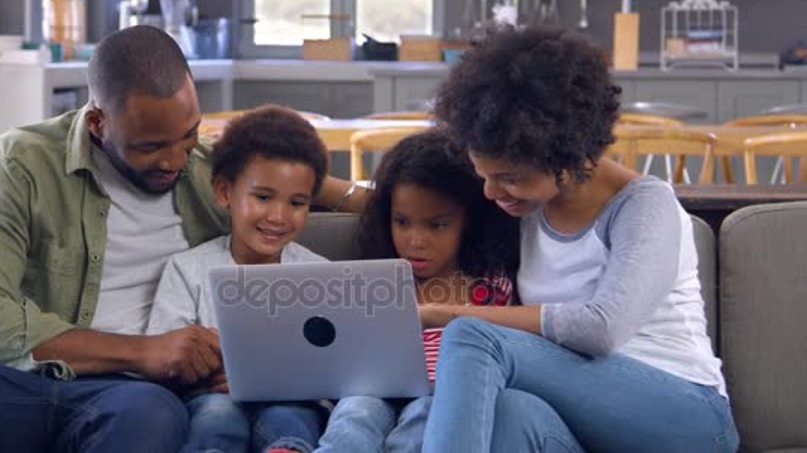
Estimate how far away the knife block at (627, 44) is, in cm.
636.3
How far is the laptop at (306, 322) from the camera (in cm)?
186.2
